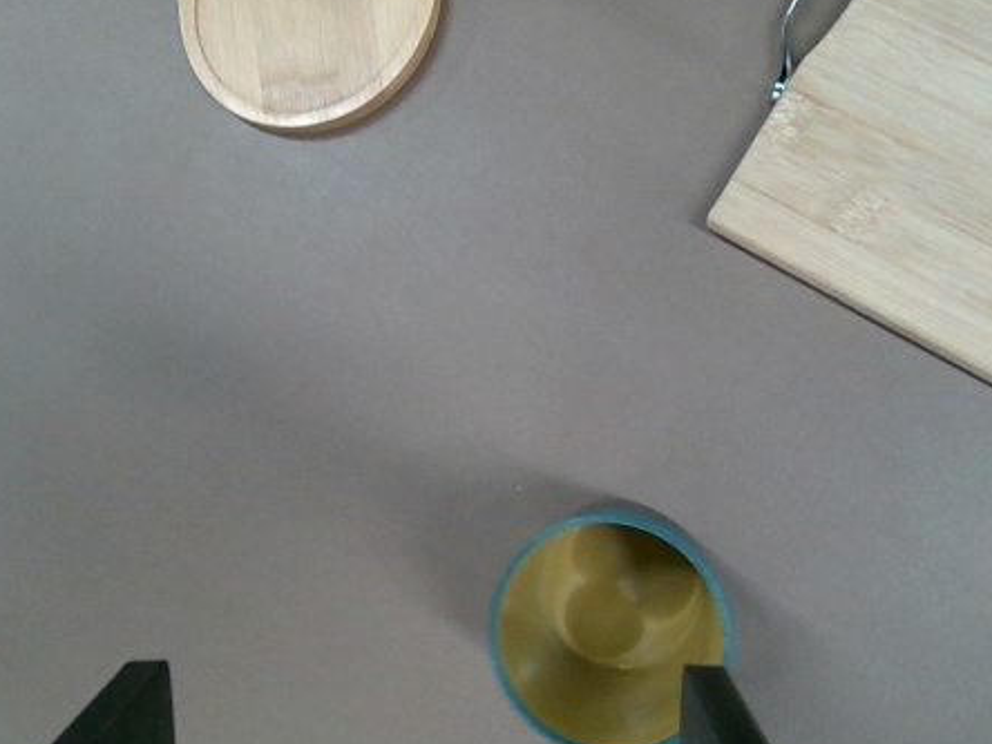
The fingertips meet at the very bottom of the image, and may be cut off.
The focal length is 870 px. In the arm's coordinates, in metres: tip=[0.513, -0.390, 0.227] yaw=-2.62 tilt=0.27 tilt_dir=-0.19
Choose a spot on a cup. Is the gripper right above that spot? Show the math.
Cup: pixel (611, 602)
Going straight down, the gripper lands at: (564, 567)
Gap right in the image ~ 0.020 m
Gap up in the image ~ -0.015 m
Image right, in the arm's axes = (cos(yaw), sin(yaw)) = (cos(-2.62), sin(-2.62)) = (-0.867, -0.498)
Image up, in the arm's axes = (-sin(yaw), cos(yaw)) = (0.498, -0.867)
Move = gap right * image right + gap up * image up = 0.020 * (-0.867, -0.498) + (-0.015) * (0.498, -0.867) = (-0.025, 0.003) m
Goal = tip + move = (0.513, -0.390) + (-0.025, 0.003) = (0.488, -0.387) m
Distance to move = sqrt((-0.025)**2 + 0.003**2) = 0.025 m
Lined up (within 0.02 m)? 0.025 >= 0.02, so no
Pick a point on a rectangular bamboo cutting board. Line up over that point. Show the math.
Rectangular bamboo cutting board: pixel (888, 182)
Going straight down, the gripper lands at: (564, 567)
Gap right in the image ~ 0.141 m
Gap up in the image ~ 0.160 m
Image right, in the arm's axes = (cos(yaw), sin(yaw)) = (cos(-2.62), sin(-2.62)) = (-0.867, -0.498)
Image up, in the arm's axes = (-sin(yaw), cos(yaw)) = (0.498, -0.867)
Move = gap right * image right + gap up * image up = 0.141 * (-0.867, -0.498) + 0.160 * (0.498, -0.867) = (-0.043, -0.209) m
Goal = tip + move = (0.513, -0.390) + (-0.043, -0.209) = (0.470, -0.599) m
Distance to move = sqrt((-0.043)**2 + (-0.209)**2) = 0.213 m
Lined up before moving (within 0.02 m)? 0.213 >= 0.02, so no
